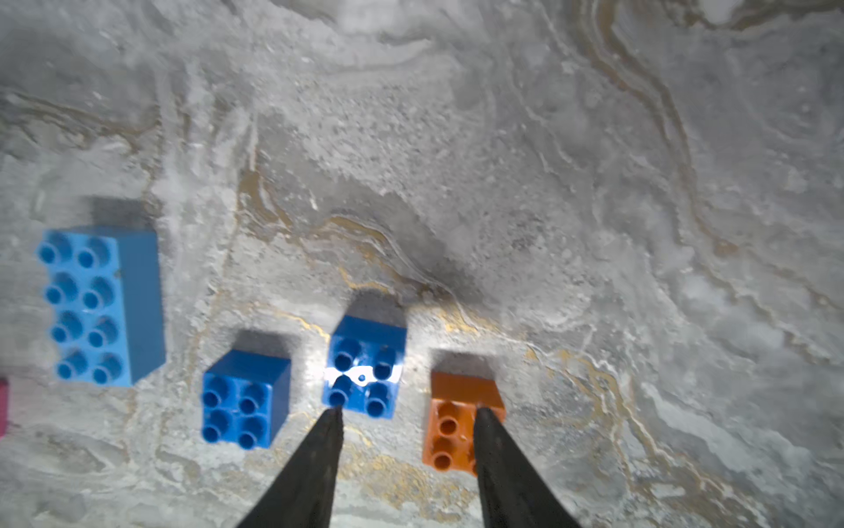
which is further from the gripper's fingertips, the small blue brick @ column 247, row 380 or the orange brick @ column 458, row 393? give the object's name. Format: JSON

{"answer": "small blue brick"}

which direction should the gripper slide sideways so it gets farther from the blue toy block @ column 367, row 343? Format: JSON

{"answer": "right"}

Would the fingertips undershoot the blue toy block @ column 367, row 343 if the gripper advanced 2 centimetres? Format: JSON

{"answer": true}

